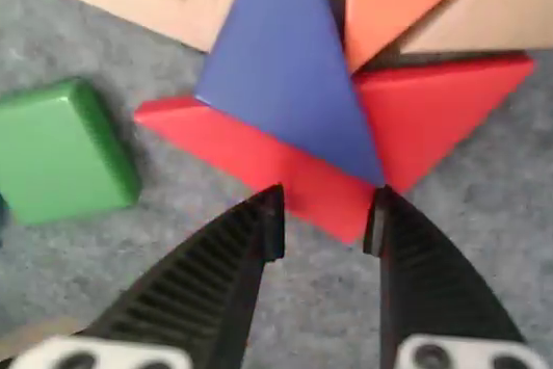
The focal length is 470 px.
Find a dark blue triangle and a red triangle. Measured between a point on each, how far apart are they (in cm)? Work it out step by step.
Dark blue triangle: pixel (274, 73), depth ≈ 10.9 cm
Red triangle: pixel (423, 109), depth ≈ 11.6 cm
Offset across the image ≈ 3.7 cm
Depth offset = 11.6 − 10.9 = 0.7 cm
Straight-line distance = √(offset across the image² + depth offset²) = √(3.7² + 0.7²) = 3.8 cm
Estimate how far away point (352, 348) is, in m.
0.167
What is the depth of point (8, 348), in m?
0.173
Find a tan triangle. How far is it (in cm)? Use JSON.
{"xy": [512, 6], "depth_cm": 10.3}
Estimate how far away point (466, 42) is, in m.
0.106
